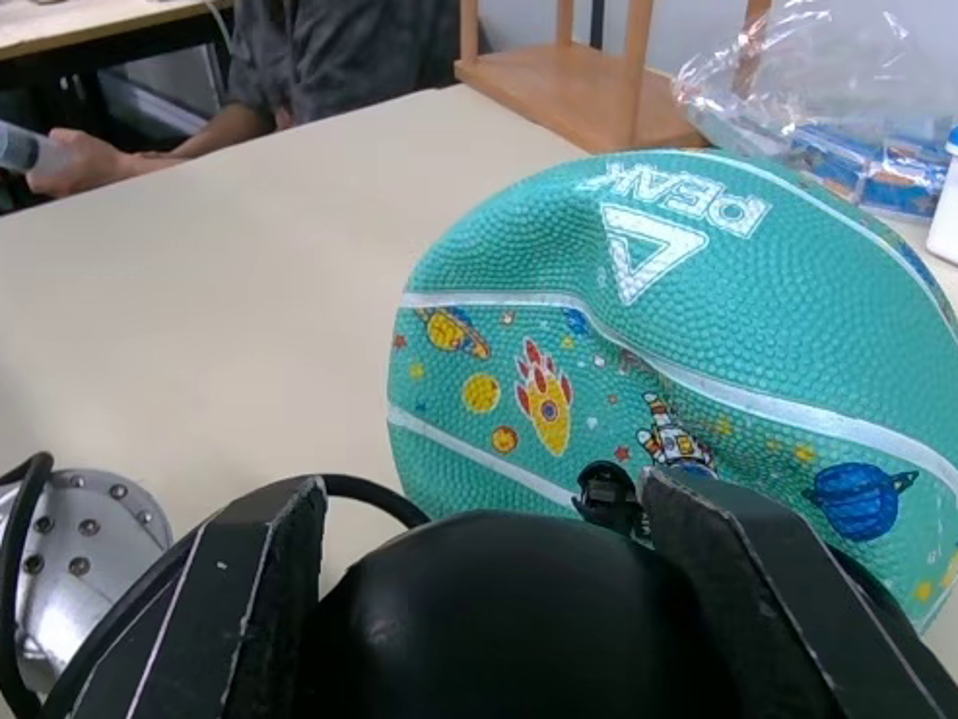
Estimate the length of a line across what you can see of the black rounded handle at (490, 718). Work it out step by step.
True size: about 4.2 cm
Edges: (296, 718), (731, 718)
Apparent size = 731 - 296 = 435 px
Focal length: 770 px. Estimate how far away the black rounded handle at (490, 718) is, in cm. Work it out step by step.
Depth = focal length * true size / apparent size = 770 * 4.2 / 435 = 7.4 cm
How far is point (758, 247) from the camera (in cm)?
17.4
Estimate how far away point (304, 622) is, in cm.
8.3
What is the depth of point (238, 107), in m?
1.189
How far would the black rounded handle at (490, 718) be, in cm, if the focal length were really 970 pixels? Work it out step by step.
Depth = focal length * true size / apparent size = 970 * 4.2 / 435 = 9.4 cm
